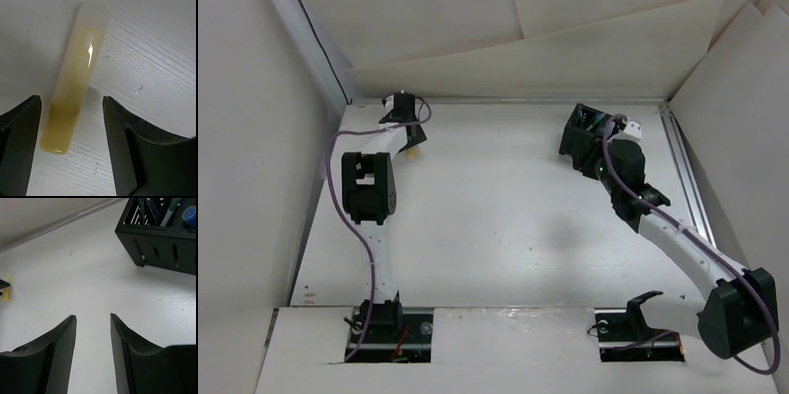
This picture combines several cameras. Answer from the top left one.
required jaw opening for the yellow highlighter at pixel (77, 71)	1 in.
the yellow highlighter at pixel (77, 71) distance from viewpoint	6 in.
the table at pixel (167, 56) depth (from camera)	6 in.
